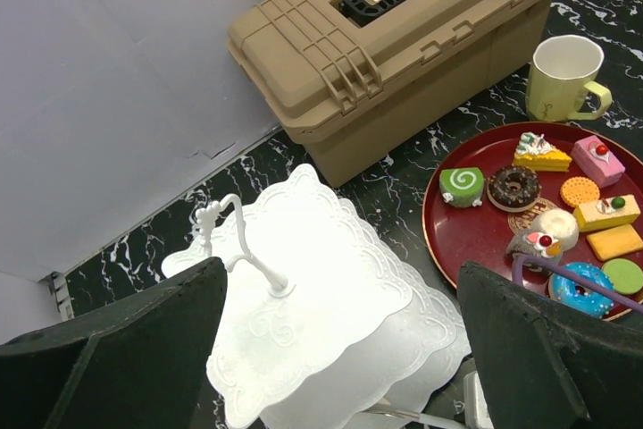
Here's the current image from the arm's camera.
direction to move the blue donut to reach the dark red tray at pixel 468,232, left or right: left
Considering only the image's vertical axis, the way the dark red tray at pixel 468,232 lies from the blue donut is up.
